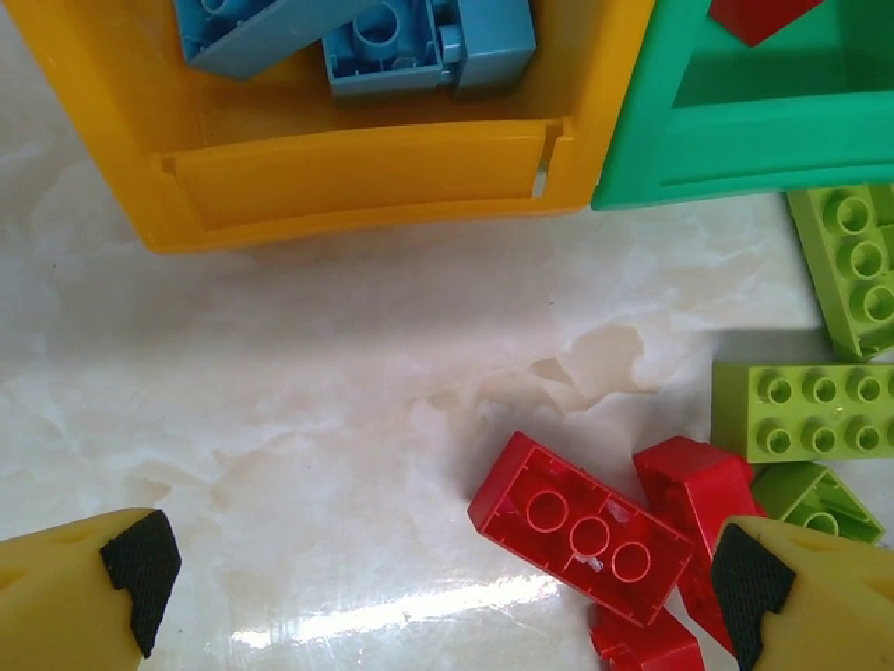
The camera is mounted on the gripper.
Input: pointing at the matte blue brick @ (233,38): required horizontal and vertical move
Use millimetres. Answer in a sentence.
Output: You point straight at the matte blue brick @ (233,38) after moving 53mm to the left and 80mm up.
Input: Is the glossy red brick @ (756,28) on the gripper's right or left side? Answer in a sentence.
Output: The glossy red brick @ (756,28) is positioned to the gripper's right.
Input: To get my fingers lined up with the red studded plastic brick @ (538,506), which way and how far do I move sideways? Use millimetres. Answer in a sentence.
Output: Seen from the wrist camera, the red studded plastic brick @ (538,506) is offset from the fingertips by 30mm to the right.
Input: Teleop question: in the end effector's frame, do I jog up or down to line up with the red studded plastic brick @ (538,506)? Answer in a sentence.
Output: In gripper coordinates, pointing straight at the red studded plastic brick @ (538,506) requires the gripper to move down.
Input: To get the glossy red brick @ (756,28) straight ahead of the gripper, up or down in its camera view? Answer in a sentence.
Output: In the camera picture, the vertical way to aim at the glossy red brick @ (756,28) is up.
